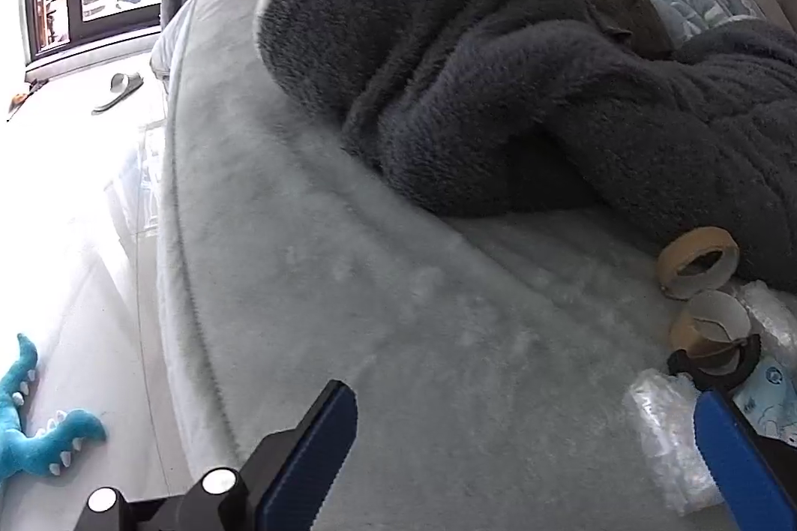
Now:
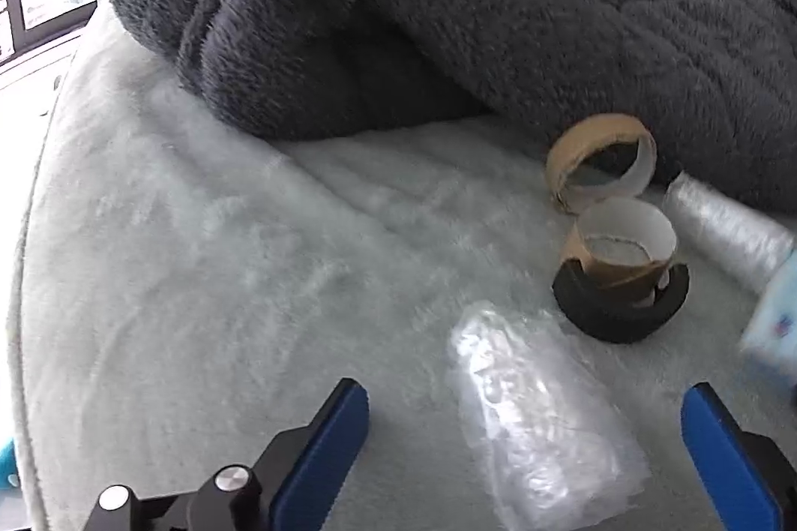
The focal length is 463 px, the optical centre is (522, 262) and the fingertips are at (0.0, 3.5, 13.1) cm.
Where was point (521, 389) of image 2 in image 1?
[682, 423]
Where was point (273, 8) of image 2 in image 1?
[476, 118]
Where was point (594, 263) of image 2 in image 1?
[699, 339]
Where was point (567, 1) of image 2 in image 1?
[686, 134]
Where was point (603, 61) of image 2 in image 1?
[708, 185]
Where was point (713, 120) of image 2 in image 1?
[776, 228]
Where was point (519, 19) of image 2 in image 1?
[658, 153]
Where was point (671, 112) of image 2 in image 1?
[748, 222]
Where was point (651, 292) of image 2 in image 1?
[733, 360]
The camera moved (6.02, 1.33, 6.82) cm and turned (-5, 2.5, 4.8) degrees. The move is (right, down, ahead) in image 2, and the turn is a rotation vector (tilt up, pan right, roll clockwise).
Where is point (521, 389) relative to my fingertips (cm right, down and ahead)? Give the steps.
Same point in image 1: (682, 423)
Lens distortion: too large to triangulate
Estimated depth ≈ 10.3 cm
Right of the camera = (x - centre x) * depth / focal length = (521 - 522) * 10.3 / 463 = 0.0 cm
Down from the camera = (y - centre y) * depth / focal length = (389 - 262) * 10.3 / 463 = 2.8 cm
Offset = (right, down, depth) - fingertips = (0.0, 2.8, 10.3) - (0.0, 3.5, 13.1) = (0.0, -0.7, -2.8) cm
Between the fingers? maybe
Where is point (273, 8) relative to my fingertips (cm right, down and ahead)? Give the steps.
Same point in image 1: (476, 118)
Lens distortion: too large to triangulate
Estimated depth ≈ 14.4 cm
Right of the camera ≈ -10.0 cm
Down from the camera ≈ -10.1 cm
Offset = (right, down, depth) - fingertips = (-10.0, -10.1, 14.4) - (0.0, 3.5, 13.1) = (-10.0, -13.6, 1.3) cm
Between the fingers? no
